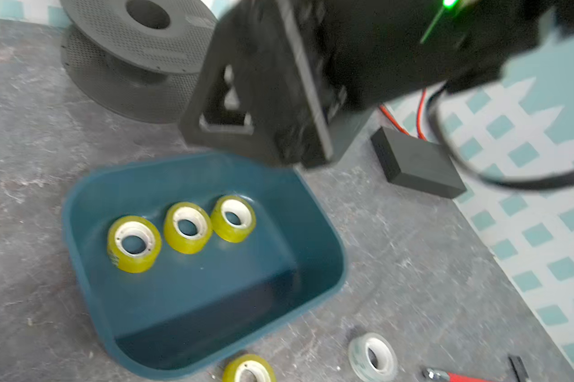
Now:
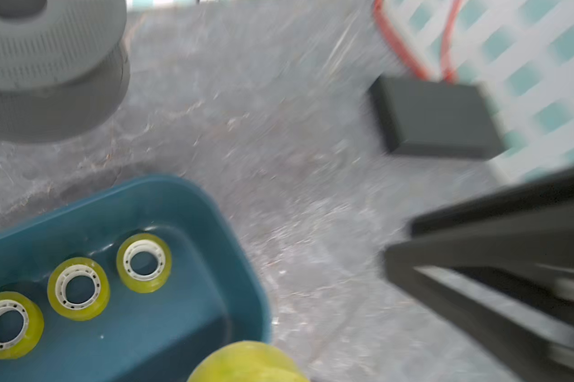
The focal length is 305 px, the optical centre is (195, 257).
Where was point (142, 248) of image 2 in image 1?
[233, 206]
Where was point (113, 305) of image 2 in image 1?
[208, 246]
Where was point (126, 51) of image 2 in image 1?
hidden
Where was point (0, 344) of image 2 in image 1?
[131, 254]
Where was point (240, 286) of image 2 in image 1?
[313, 238]
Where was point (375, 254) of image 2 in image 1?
[388, 246]
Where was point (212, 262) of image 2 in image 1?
[282, 226]
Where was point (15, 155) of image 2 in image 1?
[126, 125]
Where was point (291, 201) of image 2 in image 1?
[327, 199]
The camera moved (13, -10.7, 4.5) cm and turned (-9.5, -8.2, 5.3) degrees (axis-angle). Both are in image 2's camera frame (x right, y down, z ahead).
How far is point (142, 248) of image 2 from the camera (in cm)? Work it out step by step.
In image 1: (233, 206)
Lens distortion: small
Corrected for the turn = (233, 206) rotated by (9.5, 8.2, -5.3) degrees = (273, 144)
Shift in x = 273 - 142 = 131 px
Pixels from centre = 273 - 195 = 78 px
Depth = (focal length × move right - pixels from centre × move ahead) / shift = (305 × 13 - 78 × 4.5) / 131 = (3965 - 351) / 131 = 3614 / 131 = 27.6 cm
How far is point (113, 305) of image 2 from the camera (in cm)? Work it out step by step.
In image 1: (208, 246)
Lens distortion: small
Corrected for the turn = (208, 246) rotated by (9.5, 8.2, -5.3) degrees = (250, 191)
Shift in x = 250 - 113 = 137 px
Pixels from centre = 250 - 195 = 55 px
Depth = (focal length × move right - pixels from centre × move ahead) / shift = (305 × 13 - 55 × 4.5) / 137 = (3965 - 247.5) / 137 = 3717.5 / 137 = 27.1 cm
